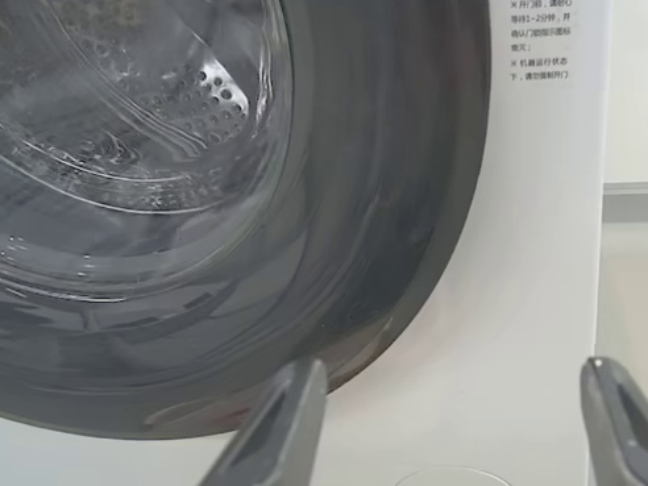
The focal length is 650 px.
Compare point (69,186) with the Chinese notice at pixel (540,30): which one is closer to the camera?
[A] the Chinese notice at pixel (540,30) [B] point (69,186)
A
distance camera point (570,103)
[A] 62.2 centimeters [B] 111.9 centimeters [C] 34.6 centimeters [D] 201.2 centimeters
C
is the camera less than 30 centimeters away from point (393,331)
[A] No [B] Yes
A
